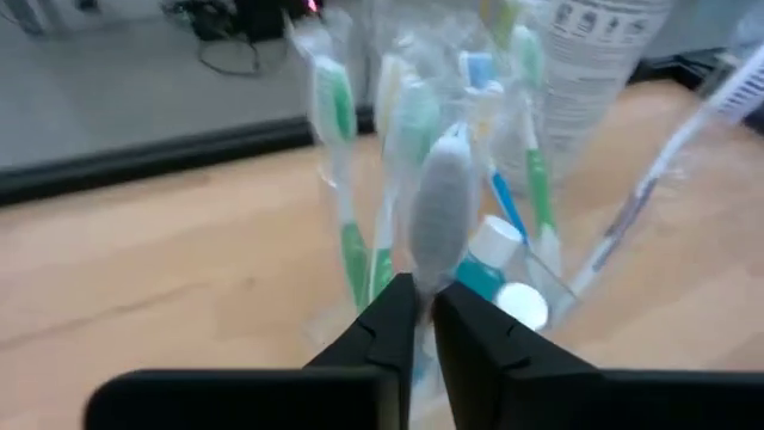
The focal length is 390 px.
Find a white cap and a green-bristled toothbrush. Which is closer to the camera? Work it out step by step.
White cap: pixel (494, 243), depth ≈ 20.0 cm
Green-bristled toothbrush: pixel (547, 246), depth ≈ 24.3 cm
Comparison: 20.0 < 24.3
Closer: white cap
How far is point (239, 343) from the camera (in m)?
0.239
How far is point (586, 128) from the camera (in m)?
0.300
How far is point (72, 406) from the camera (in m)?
0.207
